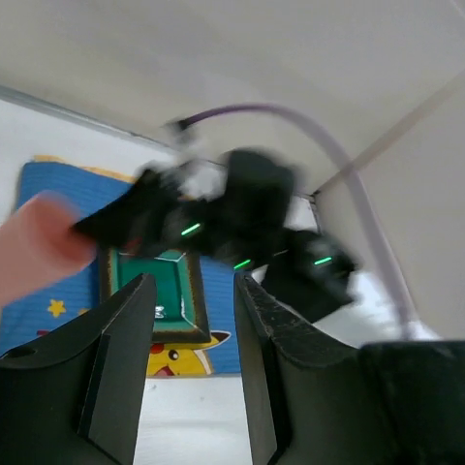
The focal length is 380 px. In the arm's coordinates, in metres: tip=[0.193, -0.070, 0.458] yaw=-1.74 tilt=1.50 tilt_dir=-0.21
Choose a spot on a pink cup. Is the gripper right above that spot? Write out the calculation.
Pink cup: pixel (35, 251)
Spot straight below the gripper: (4, 426)
Offset right in the image ~ -0.040 m (measured in the arm's xy plane; from this camera angle, the point appears right of the landing spot)
Offset up in the image ~ 0.120 m
Image right, in the arm's axes = (cos(yaw), sin(yaw)) = (cos(-1.74), sin(-1.74)) = (-0.168, -0.986)
Image up, in the arm's axes = (-sin(yaw), cos(yaw)) = (0.986, -0.168)
Move = offset right * image right + offset up * image up = -0.040 * (-0.168, -0.986) + 0.120 * (0.986, -0.168) = (0.125, 0.019) m
Goal = tip + move = (0.193, -0.070) + (0.125, 0.019) = (0.318, -0.051) m
Distance to move = sqrt(0.125**2 + 0.019**2) = 0.126 m
Lined up (within 0.02 m)? 0.126 >= 0.02, so no
